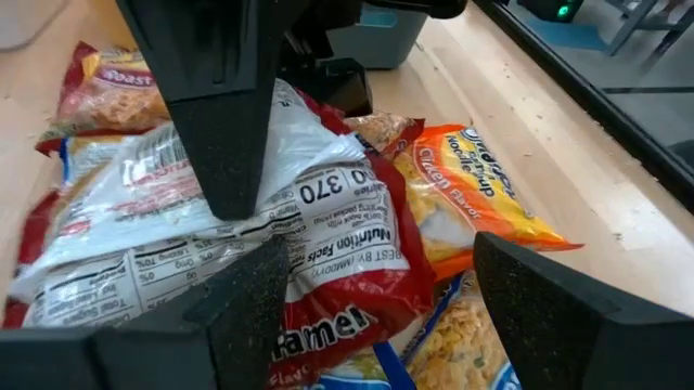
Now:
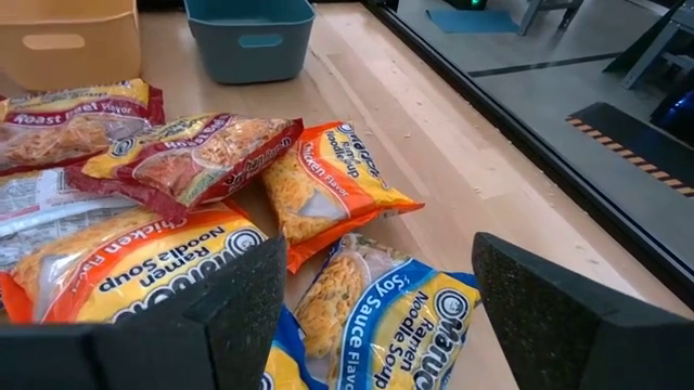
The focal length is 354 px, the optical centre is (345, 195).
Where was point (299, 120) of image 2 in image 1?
[421, 120]
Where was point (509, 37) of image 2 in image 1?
[595, 55]
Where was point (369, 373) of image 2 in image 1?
out of view
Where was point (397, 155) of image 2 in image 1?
[515, 175]
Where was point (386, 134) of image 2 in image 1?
[501, 148]
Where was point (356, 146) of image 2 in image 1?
[484, 158]
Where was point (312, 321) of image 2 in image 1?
[433, 389]
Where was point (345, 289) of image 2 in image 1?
[478, 352]
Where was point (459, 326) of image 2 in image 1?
out of view
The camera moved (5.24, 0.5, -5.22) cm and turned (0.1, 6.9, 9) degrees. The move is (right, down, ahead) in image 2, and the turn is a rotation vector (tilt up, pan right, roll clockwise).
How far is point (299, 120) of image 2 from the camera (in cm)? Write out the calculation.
Match in image 1: (421, 120)
Lens distortion: small
With the camera's turn undone = (421, 120) rotated by (-0.1, -6.9, -9) degrees = (365, 114)
Shift in x = 365 - 299 = 66 px
Pixels from centre = 365 - 345 = 20 px
Depth = (focal length × move right - pixels from centre × move ahead) / shift = (354 × 5.24 - 20 × (-5.22)) / 66 = (1854.96 - (-104.4)) / 66 = 1959.36 / 66 = 29.7 cm
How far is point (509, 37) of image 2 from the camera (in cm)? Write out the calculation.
Match in image 1: (595, 55)
Lens distortion: small
With the camera's turn undone = (595, 55) rotated by (-0.1, -6.9, -9) degrees = (513, 34)
Shift in x = 513 - 509 = 4 px, too small to triangulate
Depth ≈ 272.2 cm
